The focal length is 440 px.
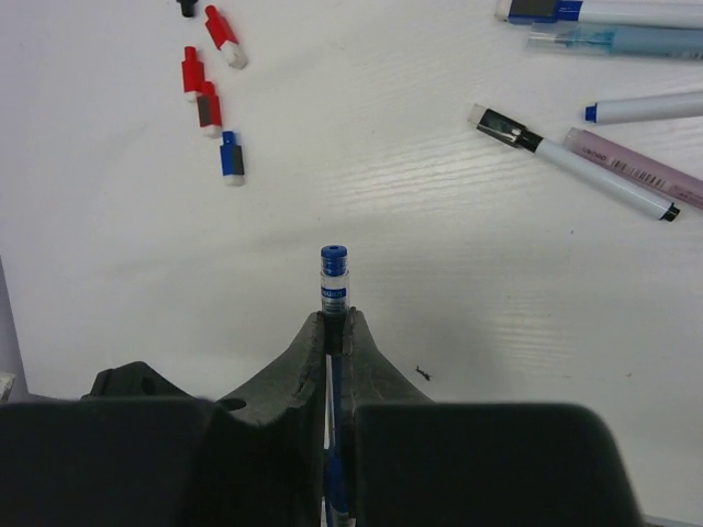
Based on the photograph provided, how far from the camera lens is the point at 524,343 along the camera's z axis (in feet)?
0.811

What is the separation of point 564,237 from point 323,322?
158 mm

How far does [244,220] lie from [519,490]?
32.6cm

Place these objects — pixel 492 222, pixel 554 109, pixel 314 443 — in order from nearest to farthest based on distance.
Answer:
1. pixel 314 443
2. pixel 554 109
3. pixel 492 222

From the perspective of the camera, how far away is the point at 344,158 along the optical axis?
0.945 ft

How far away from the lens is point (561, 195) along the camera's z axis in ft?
0.746

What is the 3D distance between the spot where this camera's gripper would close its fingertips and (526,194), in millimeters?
144

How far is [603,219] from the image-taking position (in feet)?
0.720

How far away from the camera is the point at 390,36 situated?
10.27 inches

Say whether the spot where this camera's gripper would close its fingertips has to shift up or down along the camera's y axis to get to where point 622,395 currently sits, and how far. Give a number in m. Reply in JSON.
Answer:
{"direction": "down", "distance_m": 0.049}

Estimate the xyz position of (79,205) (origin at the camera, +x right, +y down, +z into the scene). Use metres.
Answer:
(-0.284, -0.063, 0.445)

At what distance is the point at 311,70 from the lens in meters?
0.291

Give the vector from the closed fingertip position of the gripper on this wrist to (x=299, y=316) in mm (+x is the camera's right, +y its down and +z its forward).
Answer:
(-35, 18, 175)

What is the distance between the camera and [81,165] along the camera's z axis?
43.4 cm

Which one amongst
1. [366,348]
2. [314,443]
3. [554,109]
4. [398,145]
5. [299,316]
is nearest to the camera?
[314,443]

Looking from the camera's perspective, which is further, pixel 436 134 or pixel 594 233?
pixel 436 134

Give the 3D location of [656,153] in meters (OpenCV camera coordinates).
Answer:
(0.145, -0.054, 0.205)

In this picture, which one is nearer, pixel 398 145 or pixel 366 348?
pixel 366 348

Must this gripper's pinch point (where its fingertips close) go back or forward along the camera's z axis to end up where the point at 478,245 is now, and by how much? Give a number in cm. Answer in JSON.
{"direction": "forward", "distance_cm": 10.3}

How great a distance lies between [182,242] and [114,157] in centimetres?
11.6

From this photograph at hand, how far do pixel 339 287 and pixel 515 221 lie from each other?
0.141 meters

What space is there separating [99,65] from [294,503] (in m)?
0.460

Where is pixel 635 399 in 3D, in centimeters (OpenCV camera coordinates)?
(14.7, 6.9, 22.3)

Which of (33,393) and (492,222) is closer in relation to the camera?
(492,222)

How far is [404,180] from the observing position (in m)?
0.269

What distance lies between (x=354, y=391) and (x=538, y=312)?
0.190m

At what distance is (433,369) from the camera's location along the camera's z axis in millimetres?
277
